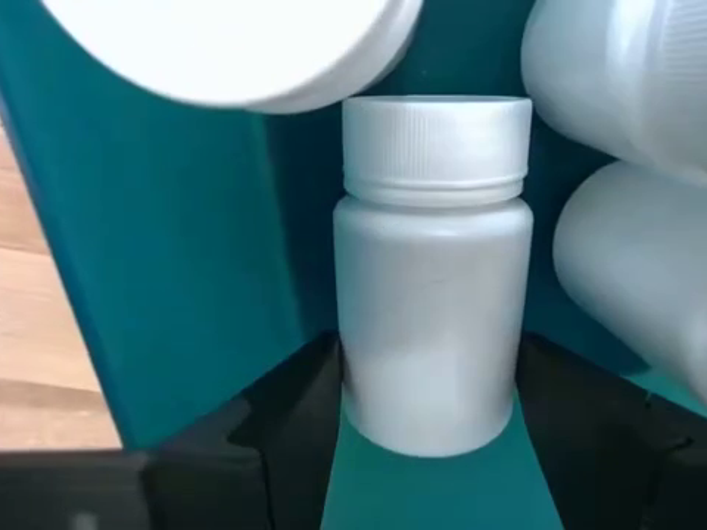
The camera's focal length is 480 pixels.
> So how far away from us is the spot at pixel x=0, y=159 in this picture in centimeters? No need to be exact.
12 cm
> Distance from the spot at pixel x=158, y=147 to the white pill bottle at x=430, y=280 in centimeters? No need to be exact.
8 cm
